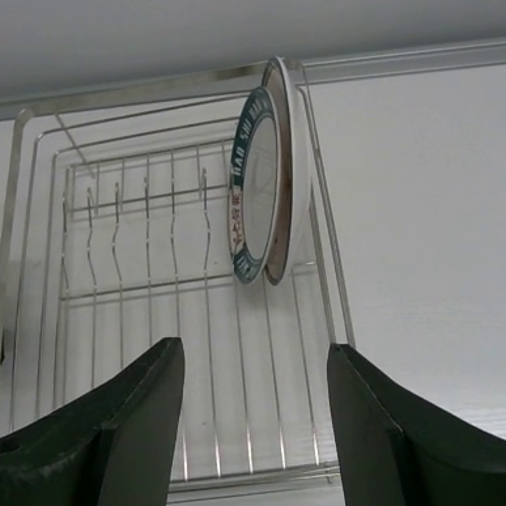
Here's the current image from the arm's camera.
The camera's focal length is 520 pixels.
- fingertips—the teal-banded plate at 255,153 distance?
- 39.2 cm
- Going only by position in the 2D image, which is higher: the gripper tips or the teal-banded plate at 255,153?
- the teal-banded plate at 255,153
